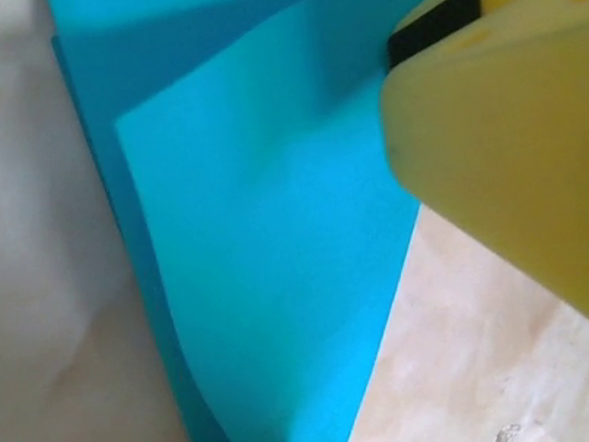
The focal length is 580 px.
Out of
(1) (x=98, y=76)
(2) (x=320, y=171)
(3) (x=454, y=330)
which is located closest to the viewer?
(1) (x=98, y=76)

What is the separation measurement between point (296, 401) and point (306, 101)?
0.051 m

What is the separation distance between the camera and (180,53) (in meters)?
0.080

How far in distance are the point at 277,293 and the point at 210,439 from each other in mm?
26

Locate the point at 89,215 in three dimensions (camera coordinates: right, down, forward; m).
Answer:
(-0.028, -0.001, 0.076)

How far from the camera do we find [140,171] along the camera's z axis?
0.078 meters

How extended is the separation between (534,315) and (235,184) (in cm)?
9.5

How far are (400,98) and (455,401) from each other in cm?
8.5

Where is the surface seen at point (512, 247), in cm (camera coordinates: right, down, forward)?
(2.4, 0.3, 6.5)

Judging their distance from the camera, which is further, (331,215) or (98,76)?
(331,215)

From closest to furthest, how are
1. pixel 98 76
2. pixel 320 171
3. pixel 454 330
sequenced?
pixel 98 76, pixel 320 171, pixel 454 330

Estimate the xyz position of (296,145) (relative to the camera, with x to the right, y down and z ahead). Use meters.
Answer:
(0.000, -0.012, 0.091)

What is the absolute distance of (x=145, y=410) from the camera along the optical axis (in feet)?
0.277

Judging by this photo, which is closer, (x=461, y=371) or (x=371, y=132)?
(x=371, y=132)

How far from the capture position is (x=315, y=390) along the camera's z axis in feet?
0.331

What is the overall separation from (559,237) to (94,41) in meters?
0.059

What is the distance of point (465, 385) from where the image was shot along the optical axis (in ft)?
0.435

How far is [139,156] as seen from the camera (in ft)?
0.254

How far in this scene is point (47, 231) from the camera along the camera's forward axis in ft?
0.240

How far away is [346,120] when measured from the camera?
9.5 cm

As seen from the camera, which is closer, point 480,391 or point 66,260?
point 66,260

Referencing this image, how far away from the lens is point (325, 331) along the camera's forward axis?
101mm

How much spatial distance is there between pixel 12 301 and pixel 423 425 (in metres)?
0.091
